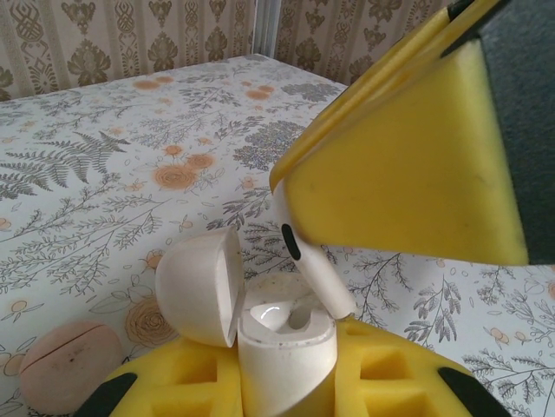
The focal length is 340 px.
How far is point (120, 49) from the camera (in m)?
0.542
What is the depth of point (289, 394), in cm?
6.0
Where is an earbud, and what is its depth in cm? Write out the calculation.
Location: (310, 265)
Opposite edges: (275, 201), (346, 316)
Apparent size = √((346 − 275)² + (316 − 201)²) = 135 px
Actual size ≈ 2.8 cm
Distance from the camera = focal length × actual size / apparent size = 340 × 2.8 / 135 = 7.1 cm
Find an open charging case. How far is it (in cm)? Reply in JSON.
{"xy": [286, 351], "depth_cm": 5.9}
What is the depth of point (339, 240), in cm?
6.3
